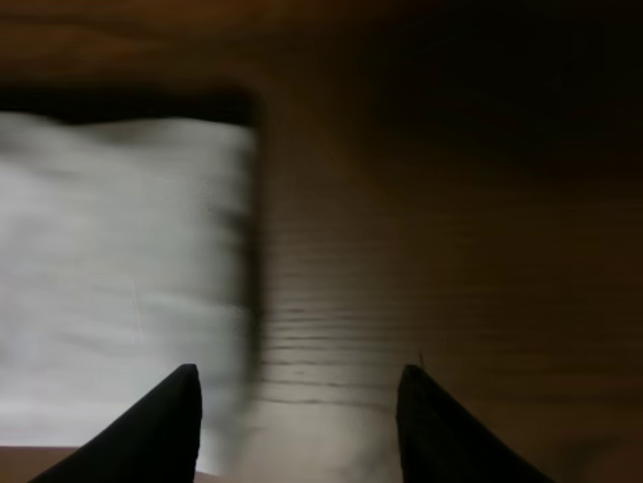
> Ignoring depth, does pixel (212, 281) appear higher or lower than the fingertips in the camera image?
higher
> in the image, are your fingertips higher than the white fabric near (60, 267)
no
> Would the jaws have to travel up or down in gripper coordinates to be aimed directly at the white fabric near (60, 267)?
down
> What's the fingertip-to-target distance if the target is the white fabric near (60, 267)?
roughly 6.6 in
